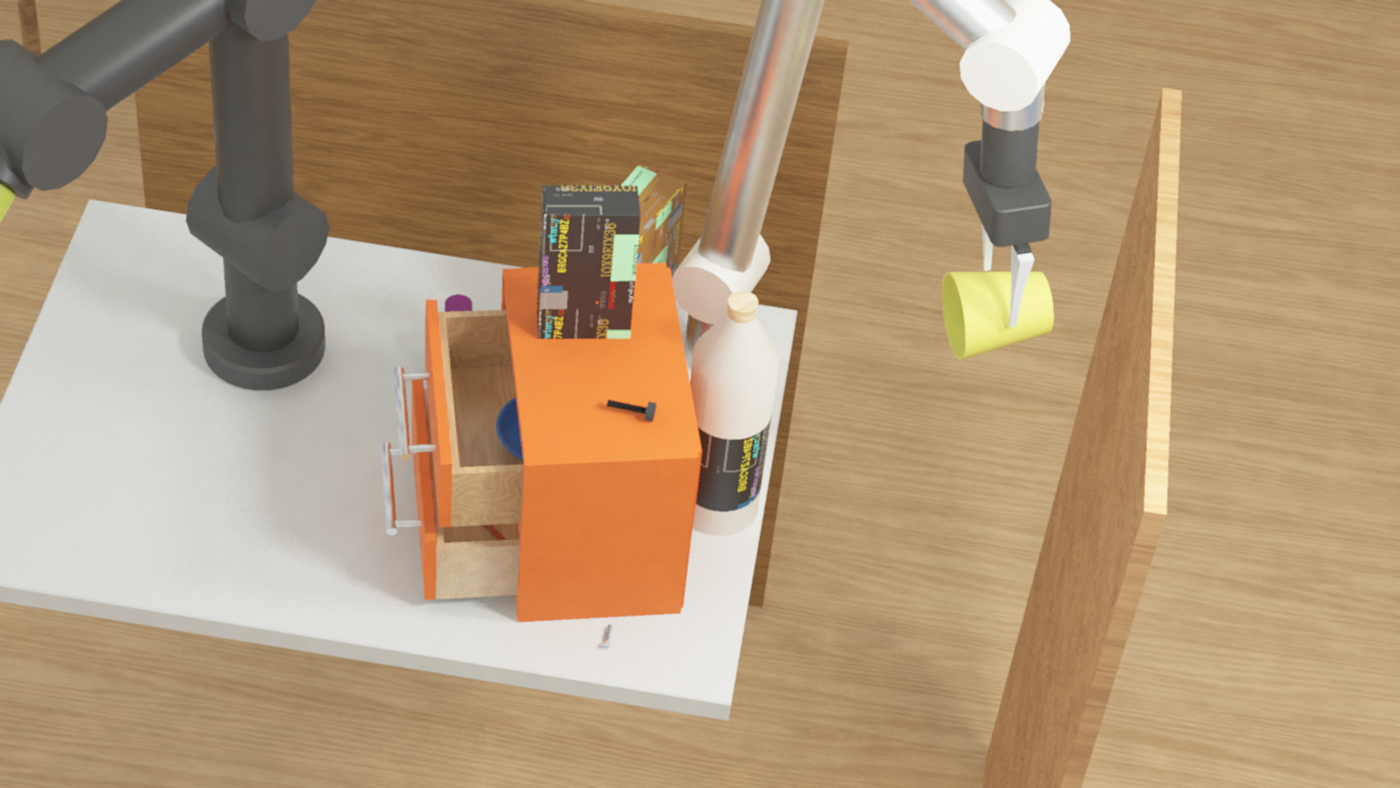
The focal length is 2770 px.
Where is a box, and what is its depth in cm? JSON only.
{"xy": [587, 261], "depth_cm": 271.2}
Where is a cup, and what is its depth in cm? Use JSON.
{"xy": [990, 311], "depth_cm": 278.8}
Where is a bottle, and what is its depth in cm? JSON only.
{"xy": [732, 416], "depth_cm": 281.2}
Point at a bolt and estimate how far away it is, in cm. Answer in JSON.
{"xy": [635, 408], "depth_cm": 271.9}
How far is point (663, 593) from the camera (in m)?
2.846
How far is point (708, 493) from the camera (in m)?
2.904
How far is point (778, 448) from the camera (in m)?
3.690
